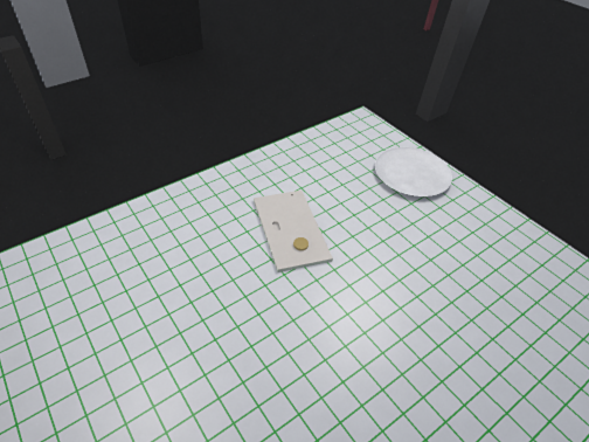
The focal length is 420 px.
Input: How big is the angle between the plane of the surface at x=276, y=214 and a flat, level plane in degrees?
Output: Approximately 0 degrees.
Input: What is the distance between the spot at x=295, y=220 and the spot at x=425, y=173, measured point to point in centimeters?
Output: Approximately 36.9 centimeters.
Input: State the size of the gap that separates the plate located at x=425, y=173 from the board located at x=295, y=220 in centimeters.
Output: Approximately 19.1 centimeters.
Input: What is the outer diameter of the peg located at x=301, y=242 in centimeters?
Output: Approximately 3.1 centimeters.
